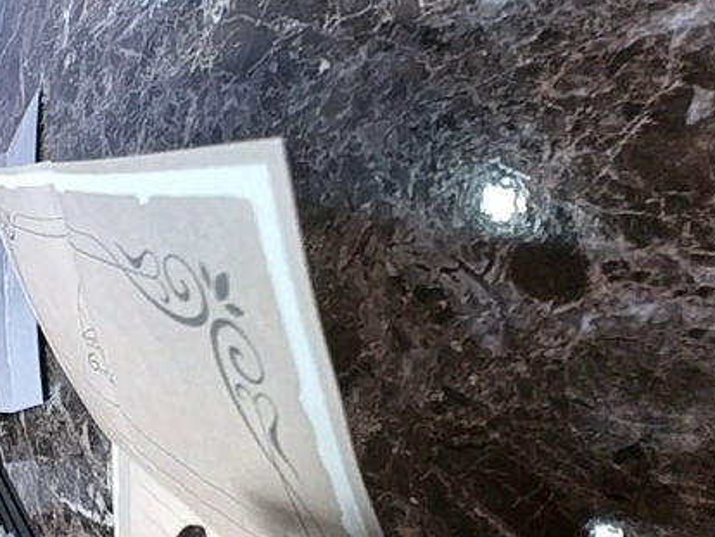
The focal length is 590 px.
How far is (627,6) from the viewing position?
0.291 ft

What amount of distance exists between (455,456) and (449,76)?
0.253ft

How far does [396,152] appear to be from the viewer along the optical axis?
128 millimetres

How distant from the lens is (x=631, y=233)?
0.296ft

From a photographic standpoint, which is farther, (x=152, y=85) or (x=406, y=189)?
(x=152, y=85)

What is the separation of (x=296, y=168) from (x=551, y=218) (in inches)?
2.92

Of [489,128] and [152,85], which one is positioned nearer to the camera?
[489,128]

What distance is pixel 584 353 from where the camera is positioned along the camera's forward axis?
96 mm

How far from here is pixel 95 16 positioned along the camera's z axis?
0.942 feet

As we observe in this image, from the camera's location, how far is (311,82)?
0.149 metres

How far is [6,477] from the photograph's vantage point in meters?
0.446

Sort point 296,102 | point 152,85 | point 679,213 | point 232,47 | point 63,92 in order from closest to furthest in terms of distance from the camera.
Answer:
1. point 679,213
2. point 296,102
3. point 232,47
4. point 152,85
5. point 63,92

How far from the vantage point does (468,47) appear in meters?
0.114

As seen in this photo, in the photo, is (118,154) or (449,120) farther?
(118,154)

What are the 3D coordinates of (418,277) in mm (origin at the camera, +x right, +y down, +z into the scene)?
(13, 2, 122)

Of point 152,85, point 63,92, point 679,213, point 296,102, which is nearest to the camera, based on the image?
point 679,213

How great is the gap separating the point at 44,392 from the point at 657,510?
1.144 ft

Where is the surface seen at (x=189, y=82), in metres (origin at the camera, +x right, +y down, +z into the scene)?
(-0.060, -0.067, 0.198)

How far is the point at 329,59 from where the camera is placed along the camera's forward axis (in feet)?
0.474

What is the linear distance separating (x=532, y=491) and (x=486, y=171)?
61mm

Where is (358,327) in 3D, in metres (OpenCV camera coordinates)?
(0.000, 0.013, 0.135)

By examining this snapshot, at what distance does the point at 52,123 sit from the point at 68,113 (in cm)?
3.4

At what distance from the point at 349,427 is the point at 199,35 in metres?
0.144
